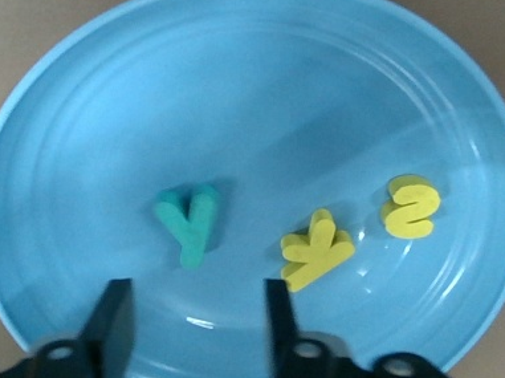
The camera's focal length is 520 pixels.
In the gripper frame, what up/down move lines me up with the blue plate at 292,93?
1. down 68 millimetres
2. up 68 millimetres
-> 2
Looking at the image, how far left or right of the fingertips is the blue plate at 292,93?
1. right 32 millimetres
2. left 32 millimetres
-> 1
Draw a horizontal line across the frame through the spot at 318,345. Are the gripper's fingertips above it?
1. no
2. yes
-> 2
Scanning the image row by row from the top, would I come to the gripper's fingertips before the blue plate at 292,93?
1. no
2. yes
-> 1
